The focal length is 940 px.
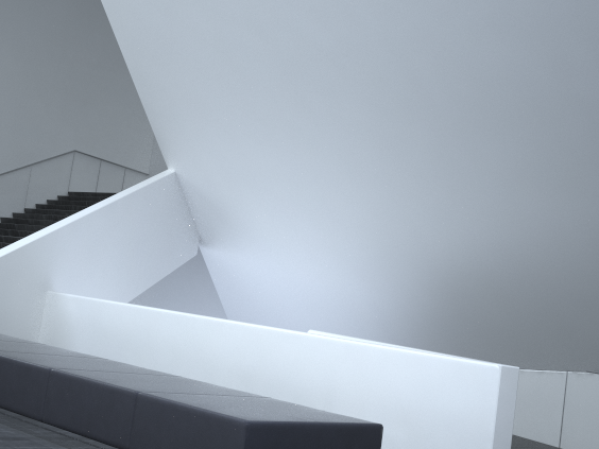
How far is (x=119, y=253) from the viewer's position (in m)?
16.7

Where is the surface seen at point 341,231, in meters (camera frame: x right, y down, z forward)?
(0.67, 0.12, 15.19)

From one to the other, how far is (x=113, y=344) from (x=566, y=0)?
25.5ft

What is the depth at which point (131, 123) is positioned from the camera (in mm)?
26513

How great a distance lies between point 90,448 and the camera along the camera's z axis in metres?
7.19

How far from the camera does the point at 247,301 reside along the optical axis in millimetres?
20588

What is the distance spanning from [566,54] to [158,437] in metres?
5.45

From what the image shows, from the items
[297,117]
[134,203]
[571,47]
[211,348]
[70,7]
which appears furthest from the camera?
[70,7]

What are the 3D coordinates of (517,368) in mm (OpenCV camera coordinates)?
(2102, 1392, 9249)

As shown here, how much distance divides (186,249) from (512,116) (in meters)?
10.2

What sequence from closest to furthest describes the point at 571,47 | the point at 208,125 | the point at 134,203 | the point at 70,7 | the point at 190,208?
the point at 571,47, the point at 208,125, the point at 134,203, the point at 190,208, the point at 70,7

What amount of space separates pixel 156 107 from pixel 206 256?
4.54 m

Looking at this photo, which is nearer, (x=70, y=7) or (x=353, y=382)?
(x=353, y=382)

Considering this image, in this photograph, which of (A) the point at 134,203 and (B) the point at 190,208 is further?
(B) the point at 190,208

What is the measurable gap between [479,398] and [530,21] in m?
3.71

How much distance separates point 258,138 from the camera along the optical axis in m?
15.0

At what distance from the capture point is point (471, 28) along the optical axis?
9.92 meters

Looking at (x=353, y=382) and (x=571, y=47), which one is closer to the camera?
(x=571, y=47)

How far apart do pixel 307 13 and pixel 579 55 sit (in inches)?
150

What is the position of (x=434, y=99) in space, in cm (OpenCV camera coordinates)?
(159, -148, 1116)

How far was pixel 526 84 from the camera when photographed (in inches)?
391

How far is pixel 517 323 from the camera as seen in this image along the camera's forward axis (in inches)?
524

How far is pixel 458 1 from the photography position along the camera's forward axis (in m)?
9.79
